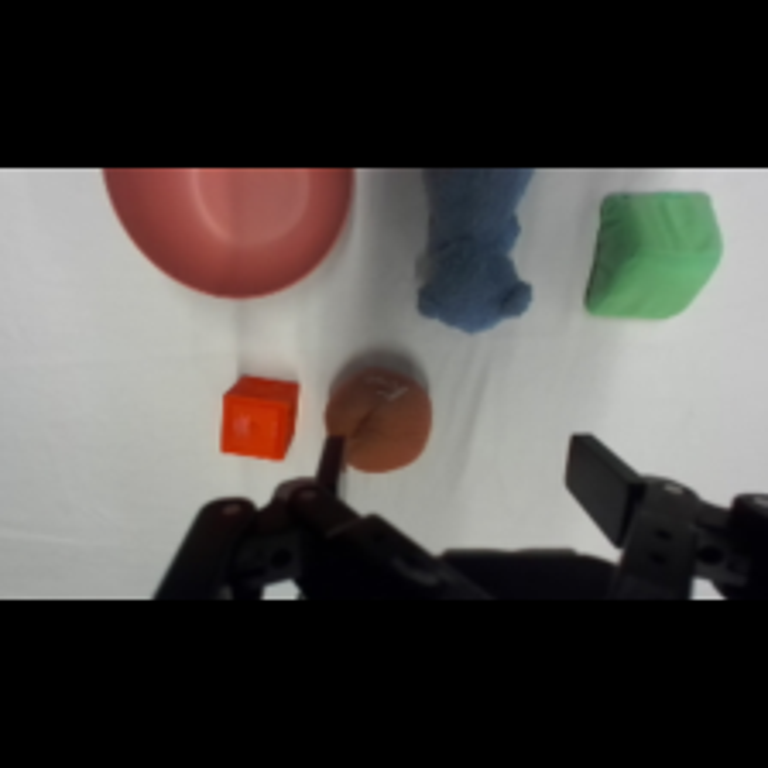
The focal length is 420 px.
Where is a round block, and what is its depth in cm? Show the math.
Position in the image: (382, 413)
Edge pixels: (378, 365), (378, 471)
Span in pixels = 471 - 365 = 106 px
Real span ≈ 9.0 cm
Depth = focal length · real span / span in pixels = 420 · 9.0 / 106 = 35.7 cm
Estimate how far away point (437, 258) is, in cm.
31.6
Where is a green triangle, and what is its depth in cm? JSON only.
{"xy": [653, 255], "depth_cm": 30.2}
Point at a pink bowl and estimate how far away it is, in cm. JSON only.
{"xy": [231, 224], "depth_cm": 34.7}
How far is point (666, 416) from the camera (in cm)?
39.3
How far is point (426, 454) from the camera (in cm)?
40.8
